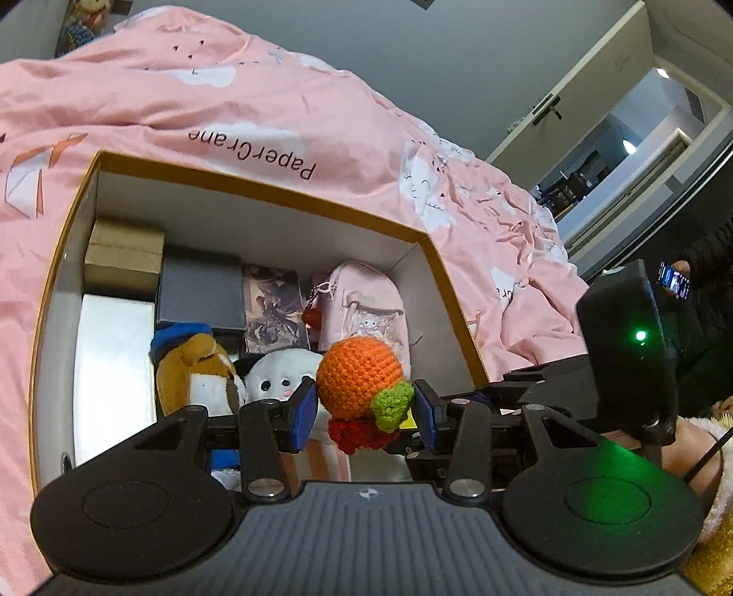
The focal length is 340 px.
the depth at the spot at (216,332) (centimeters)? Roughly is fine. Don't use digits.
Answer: twenty-four centimetres
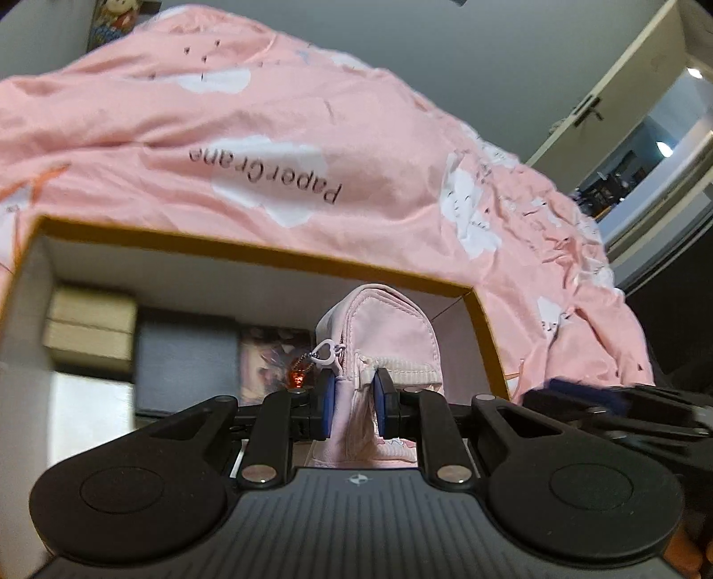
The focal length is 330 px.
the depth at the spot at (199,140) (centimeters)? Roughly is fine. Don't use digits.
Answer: thirty-one centimetres
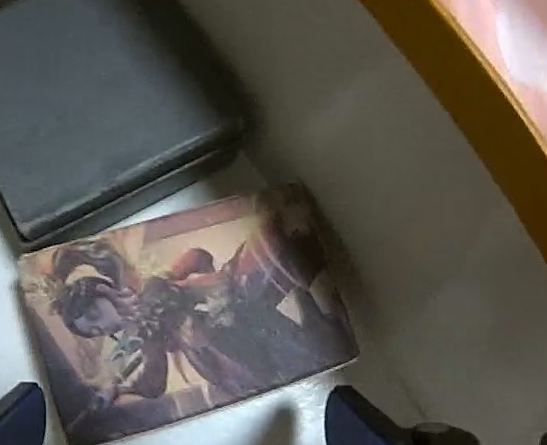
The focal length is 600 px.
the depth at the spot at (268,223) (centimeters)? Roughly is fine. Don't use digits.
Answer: eighteen centimetres
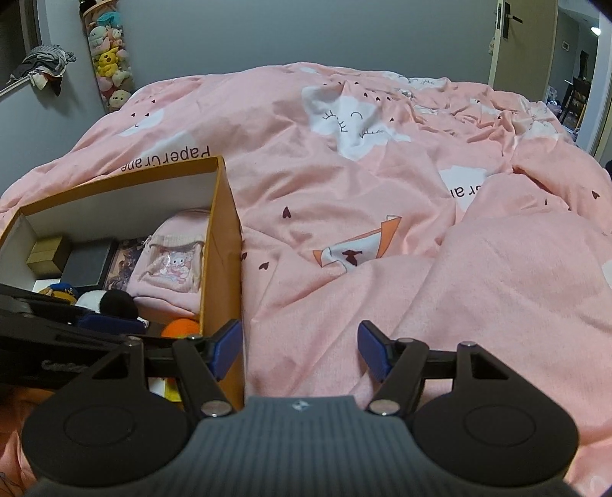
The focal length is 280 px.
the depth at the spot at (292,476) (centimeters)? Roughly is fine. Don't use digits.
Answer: four centimetres
